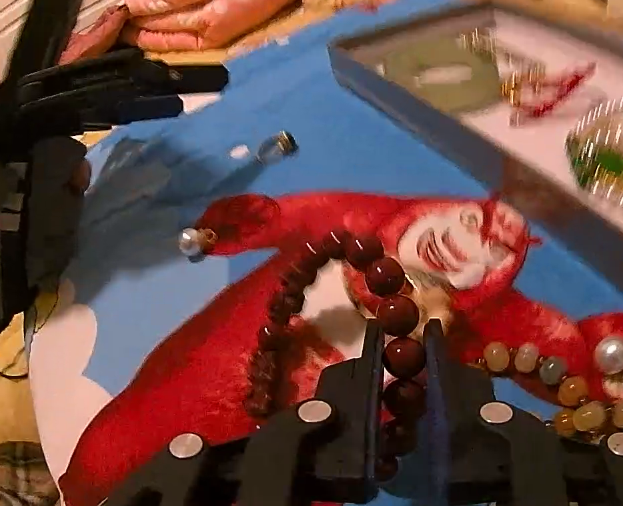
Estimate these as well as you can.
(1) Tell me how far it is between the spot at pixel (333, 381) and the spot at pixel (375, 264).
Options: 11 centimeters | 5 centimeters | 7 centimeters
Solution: 5 centimeters
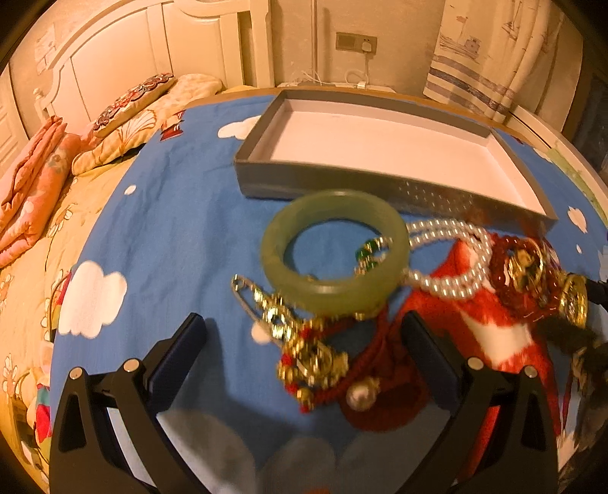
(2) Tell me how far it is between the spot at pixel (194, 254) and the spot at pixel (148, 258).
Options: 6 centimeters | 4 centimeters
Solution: 4 centimeters
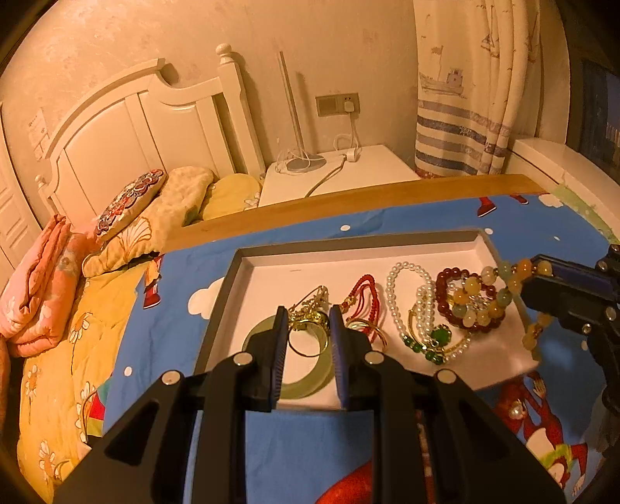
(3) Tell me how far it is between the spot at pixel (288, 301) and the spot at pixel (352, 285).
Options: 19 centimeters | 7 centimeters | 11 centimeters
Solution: 7 centimeters
